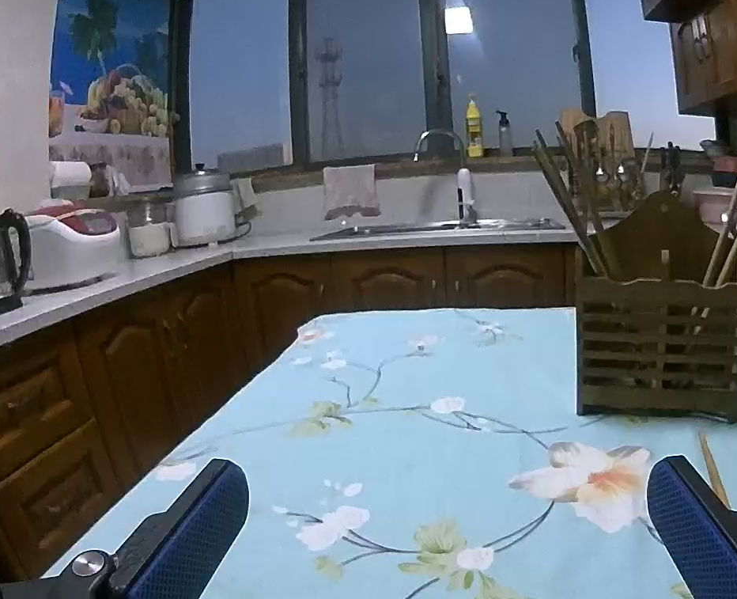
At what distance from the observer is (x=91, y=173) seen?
63.67 inches

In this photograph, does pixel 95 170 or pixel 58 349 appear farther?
pixel 95 170

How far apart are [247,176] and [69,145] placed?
2.763 ft

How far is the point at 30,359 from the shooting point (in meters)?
0.803

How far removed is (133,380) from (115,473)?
0.236 m

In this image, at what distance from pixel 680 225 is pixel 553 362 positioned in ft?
0.659

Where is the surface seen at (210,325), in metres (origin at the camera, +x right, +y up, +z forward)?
(-0.494, -0.077, 1.470)

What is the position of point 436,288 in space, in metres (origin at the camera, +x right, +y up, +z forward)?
(0.202, 0.033, 1.444)

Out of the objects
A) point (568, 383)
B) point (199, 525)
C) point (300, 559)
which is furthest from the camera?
point (568, 383)

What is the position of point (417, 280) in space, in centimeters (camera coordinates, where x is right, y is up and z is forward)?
(14.4, 5.7, 145.4)

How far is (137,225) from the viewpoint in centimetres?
173.9

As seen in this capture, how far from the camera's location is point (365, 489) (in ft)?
1.000

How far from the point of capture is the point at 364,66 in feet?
6.762

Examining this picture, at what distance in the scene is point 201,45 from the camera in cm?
221.6

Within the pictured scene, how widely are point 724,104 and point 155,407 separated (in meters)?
2.142

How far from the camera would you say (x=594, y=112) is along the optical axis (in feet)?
6.027

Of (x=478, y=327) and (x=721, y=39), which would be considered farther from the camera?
(x=721, y=39)

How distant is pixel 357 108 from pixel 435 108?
355mm

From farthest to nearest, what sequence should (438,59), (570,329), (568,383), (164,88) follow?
(164,88) > (438,59) > (570,329) > (568,383)

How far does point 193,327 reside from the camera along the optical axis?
1.389 meters

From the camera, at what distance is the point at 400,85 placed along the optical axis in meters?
2.037

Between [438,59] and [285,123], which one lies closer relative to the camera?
[438,59]

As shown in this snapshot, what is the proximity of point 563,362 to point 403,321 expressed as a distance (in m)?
0.261
